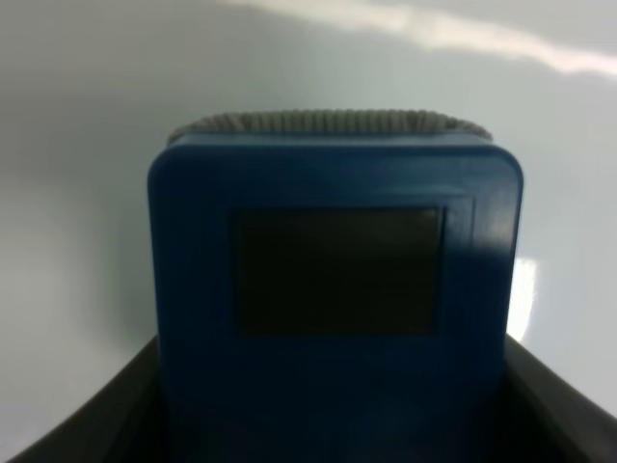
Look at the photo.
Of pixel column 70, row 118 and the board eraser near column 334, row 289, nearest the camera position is the board eraser near column 334, row 289.
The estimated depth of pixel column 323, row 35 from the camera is 16.0 cm.
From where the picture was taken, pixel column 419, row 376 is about 9.1 cm away.
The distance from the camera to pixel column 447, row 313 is 8.8 cm.
